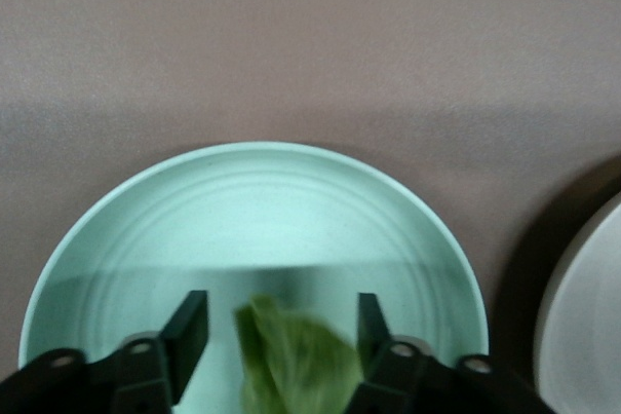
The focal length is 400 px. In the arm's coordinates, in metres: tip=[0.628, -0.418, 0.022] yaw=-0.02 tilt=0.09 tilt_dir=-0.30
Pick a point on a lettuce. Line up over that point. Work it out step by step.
Lettuce: pixel (296, 358)
Going straight down, the gripper lands at: (282, 321)
Gap right in the picture ≈ 0.005 m
Gap up in the picture ≈ -0.013 m
Picture right, in the arm's axes = (cos(yaw), sin(yaw)) = (cos(-0.02), sin(-0.02)) = (1.000, -0.020)
Picture up, in the arm's axes = (-sin(yaw), cos(yaw)) = (0.020, 1.000)
Move = gap right · picture right + gap up · picture up = 0.005 · (1.000, -0.020) + (-0.013) · (0.020, 1.000) = (0.005, -0.013) m
Target = tip + move = (0.628, -0.418) + (0.005, -0.013) = (0.633, -0.431) m
Length of the move = √(0.005² + (-0.013)²) = 0.014 m
Lined up to begin with (within 0.02 m)? 0.014 < 0.02, so yes
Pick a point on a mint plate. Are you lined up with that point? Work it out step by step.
Mint plate: pixel (253, 194)
Going straight down, the gripper lands at: (282, 321)
Gap right in the picture ≈ -0.011 m
Gap up in the picture ≈ 0.052 m
Picture right, in the arm's axes = (cos(yaw), sin(yaw)) = (cos(-0.02), sin(-0.02)) = (1.000, -0.020)
Picture up, in the arm's axes = (-sin(yaw), cos(yaw)) = (0.020, 1.000)
Move = gap right · picture right + gap up · picture up = -0.011 · (1.000, -0.020) + 0.052 · (0.020, 1.000) = (-0.010, 0.052) m
Target = tip + move = (0.628, -0.418) + (-0.010, 0.052) = (0.618, -0.366) m
Length of the move = √((-0.010)² + 0.052²) = 0.053 m
Lined up (within 0.02 m)? 0.053 ≥ 0.02, so no
